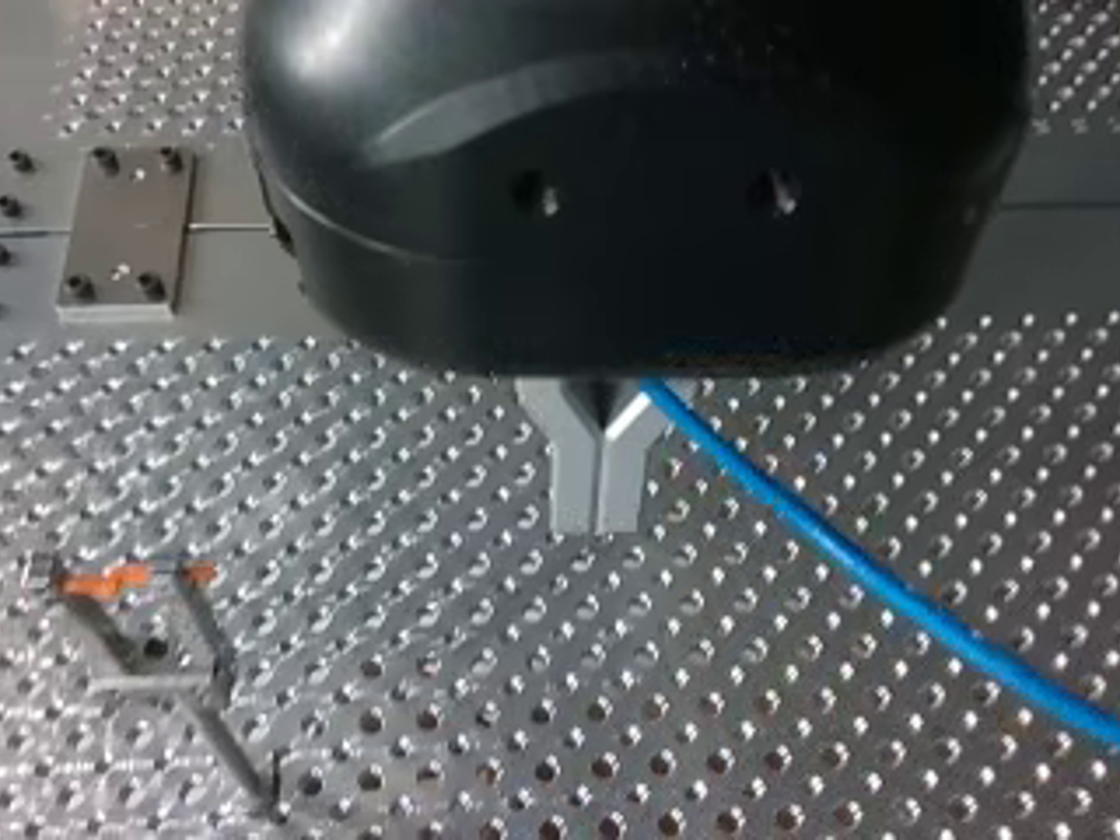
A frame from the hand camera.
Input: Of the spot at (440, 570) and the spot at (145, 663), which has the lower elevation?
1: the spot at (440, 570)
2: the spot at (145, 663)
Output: 1
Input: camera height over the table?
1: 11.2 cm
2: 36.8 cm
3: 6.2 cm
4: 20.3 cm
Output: 2
